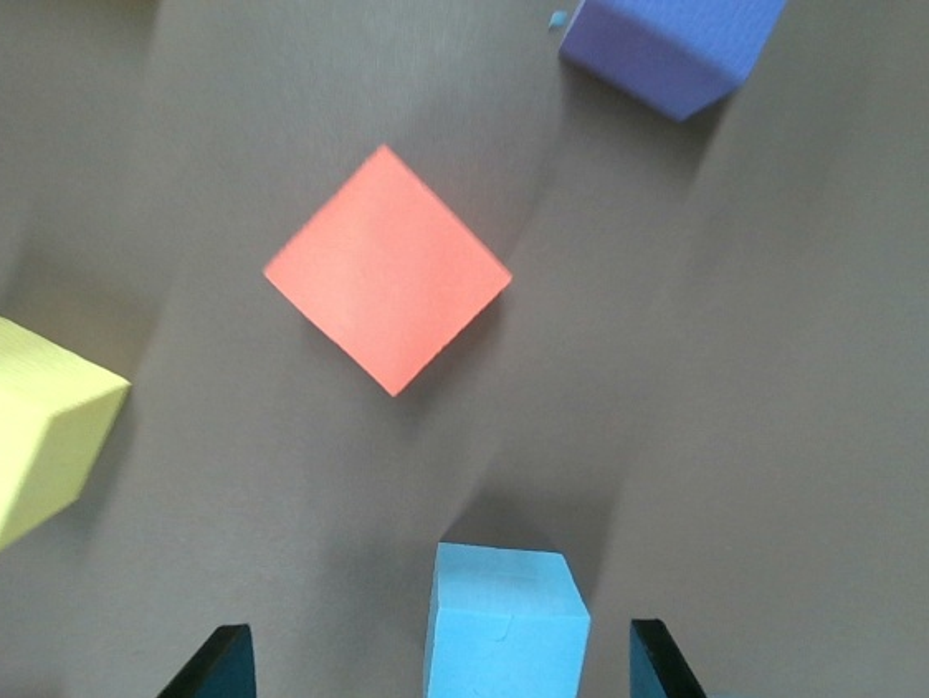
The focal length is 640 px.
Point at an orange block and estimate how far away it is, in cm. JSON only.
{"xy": [387, 272], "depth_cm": 21.3}
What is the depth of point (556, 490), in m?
0.298
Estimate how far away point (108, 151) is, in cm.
25.4
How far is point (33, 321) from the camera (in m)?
0.267
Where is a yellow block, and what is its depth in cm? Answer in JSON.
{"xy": [35, 409], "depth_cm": 22.0}
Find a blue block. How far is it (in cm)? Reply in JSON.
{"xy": [508, 612], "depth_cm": 24.5}
